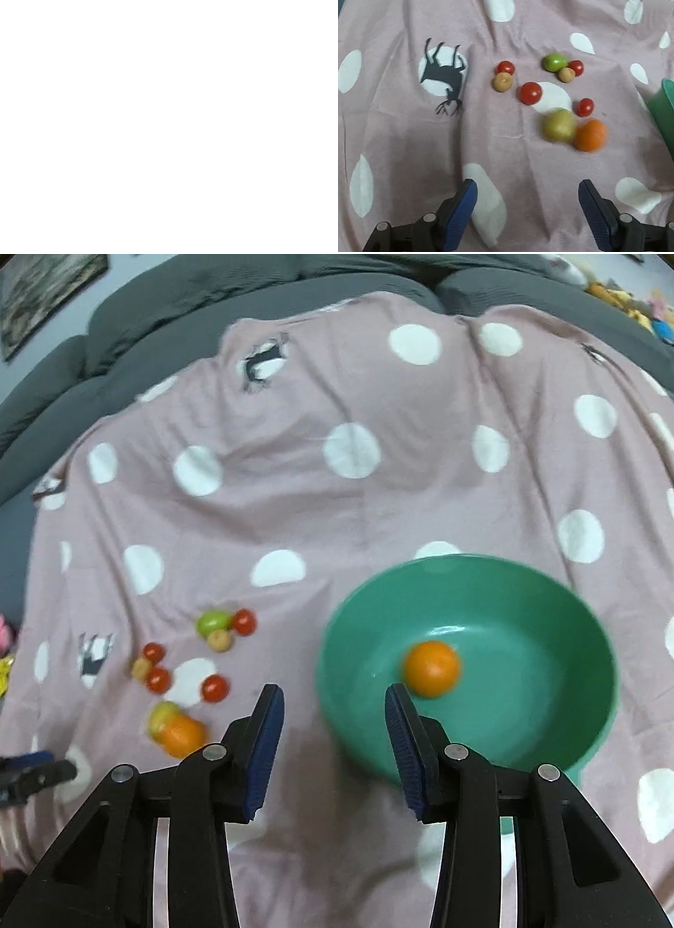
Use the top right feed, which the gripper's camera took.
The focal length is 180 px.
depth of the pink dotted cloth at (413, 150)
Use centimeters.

Estimated at 15.8 centimeters.

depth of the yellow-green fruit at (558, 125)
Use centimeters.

Estimated at 20.3 centimeters.

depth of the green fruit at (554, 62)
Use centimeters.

Estimated at 27.3 centimeters.

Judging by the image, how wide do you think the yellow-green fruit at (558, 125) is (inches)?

roughly 1.7 inches

